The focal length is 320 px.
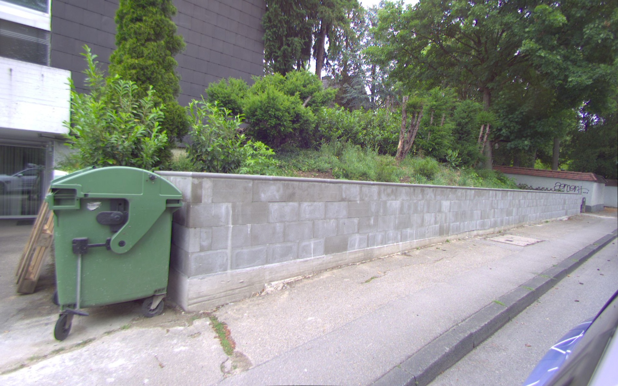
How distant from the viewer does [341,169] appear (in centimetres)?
721

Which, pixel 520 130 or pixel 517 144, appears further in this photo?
pixel 517 144

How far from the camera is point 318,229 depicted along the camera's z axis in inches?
176

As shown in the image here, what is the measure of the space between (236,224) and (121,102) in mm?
2709

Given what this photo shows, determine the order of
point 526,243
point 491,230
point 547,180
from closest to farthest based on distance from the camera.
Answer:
point 526,243, point 491,230, point 547,180

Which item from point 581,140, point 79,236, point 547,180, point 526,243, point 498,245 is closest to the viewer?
point 79,236

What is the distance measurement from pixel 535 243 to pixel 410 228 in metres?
3.79

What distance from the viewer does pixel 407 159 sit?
10675mm

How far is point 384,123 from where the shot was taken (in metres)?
11.7

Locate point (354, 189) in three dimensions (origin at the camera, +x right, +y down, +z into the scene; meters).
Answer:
(0.77, 0.01, 4.95)

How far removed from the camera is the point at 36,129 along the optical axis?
6.60 m

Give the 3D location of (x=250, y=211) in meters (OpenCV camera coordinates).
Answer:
(-0.64, 0.25, 3.73)

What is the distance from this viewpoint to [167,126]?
16.1 feet

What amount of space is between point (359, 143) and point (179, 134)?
19.4 feet

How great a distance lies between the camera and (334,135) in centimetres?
896

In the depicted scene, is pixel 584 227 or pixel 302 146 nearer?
pixel 302 146

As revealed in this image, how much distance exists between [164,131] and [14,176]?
717 centimetres

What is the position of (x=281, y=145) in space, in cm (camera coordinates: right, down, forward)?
(-57, -105, 793)

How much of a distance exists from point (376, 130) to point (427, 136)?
9.16 feet

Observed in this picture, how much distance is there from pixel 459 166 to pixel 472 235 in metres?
5.81

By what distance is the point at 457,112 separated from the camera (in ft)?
44.5

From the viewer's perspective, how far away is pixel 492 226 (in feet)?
28.9
